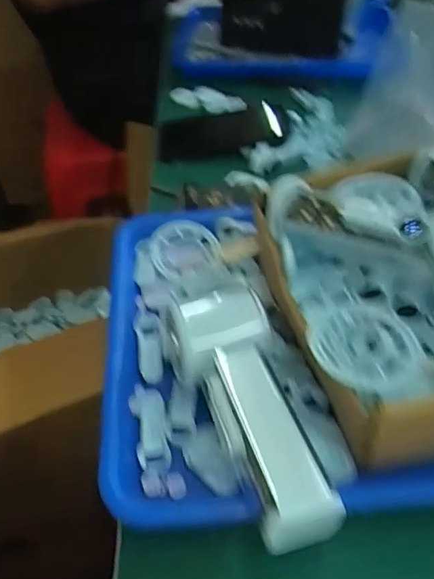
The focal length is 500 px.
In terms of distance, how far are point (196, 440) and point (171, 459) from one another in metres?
0.018

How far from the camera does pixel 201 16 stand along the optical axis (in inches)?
31.02

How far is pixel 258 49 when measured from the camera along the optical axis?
2.363 ft

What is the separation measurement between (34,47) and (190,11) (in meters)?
0.382

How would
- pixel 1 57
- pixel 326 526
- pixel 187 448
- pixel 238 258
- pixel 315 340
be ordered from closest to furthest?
pixel 326 526
pixel 315 340
pixel 187 448
pixel 238 258
pixel 1 57

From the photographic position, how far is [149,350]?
364mm

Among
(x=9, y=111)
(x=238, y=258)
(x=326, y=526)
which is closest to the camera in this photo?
(x=326, y=526)

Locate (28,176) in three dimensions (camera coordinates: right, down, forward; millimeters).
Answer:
(-524, -313, 1343)

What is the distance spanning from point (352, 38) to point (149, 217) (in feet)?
1.420

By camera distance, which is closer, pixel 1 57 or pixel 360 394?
pixel 360 394

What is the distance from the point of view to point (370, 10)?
72.9 centimetres

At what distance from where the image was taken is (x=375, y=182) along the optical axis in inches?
14.68

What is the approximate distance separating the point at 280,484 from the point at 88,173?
0.791 metres

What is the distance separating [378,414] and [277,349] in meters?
0.092

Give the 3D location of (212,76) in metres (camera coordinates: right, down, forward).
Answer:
(-0.006, -0.282, 0.642)

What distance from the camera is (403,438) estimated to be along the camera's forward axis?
0.912ft

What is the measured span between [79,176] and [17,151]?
1.547 feet

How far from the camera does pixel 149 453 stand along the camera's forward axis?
0.314m

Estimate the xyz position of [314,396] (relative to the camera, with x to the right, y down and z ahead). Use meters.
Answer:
(0.064, 0.070, 0.340)

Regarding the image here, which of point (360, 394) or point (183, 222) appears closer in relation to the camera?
point (360, 394)

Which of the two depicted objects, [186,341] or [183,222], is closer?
[186,341]

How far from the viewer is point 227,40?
71.2 cm

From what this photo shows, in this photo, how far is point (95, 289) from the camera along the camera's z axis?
2.934 feet
